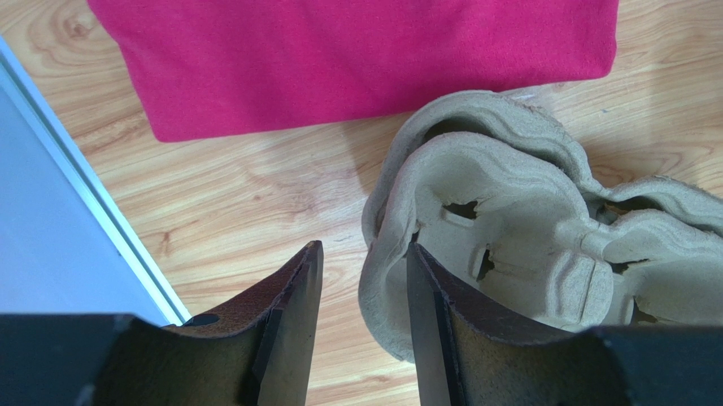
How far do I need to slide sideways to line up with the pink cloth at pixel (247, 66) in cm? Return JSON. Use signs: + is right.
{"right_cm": -6}
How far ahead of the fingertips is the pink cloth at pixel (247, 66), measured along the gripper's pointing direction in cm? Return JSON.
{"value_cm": 9}
